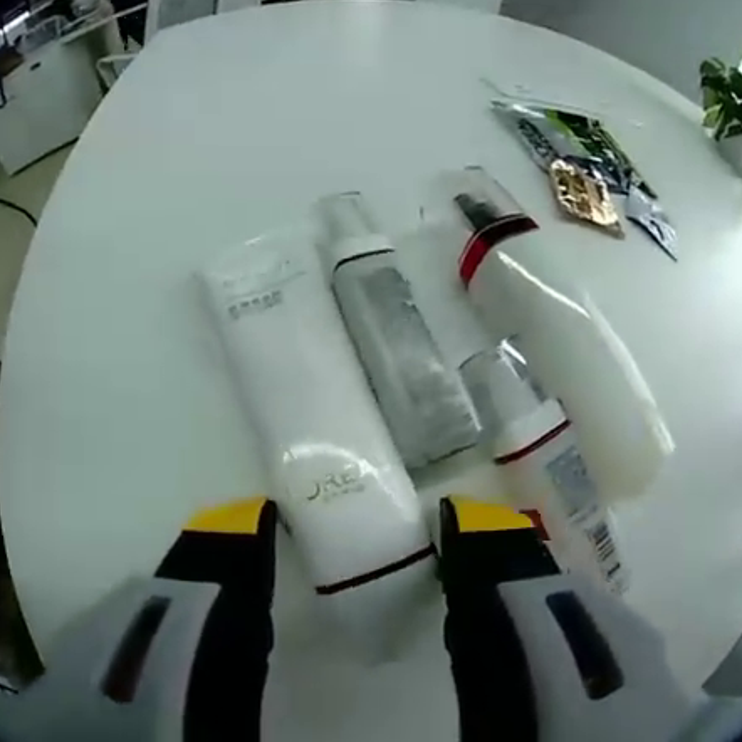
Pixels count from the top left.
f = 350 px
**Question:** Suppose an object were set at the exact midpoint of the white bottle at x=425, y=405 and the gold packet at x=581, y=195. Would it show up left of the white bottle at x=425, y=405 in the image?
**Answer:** no

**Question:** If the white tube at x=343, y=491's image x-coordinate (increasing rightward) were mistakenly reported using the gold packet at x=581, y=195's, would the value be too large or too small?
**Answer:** too large

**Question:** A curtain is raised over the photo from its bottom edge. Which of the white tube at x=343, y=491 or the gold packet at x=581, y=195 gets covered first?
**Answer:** the white tube

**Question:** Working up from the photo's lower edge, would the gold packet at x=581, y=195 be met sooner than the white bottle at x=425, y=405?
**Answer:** no

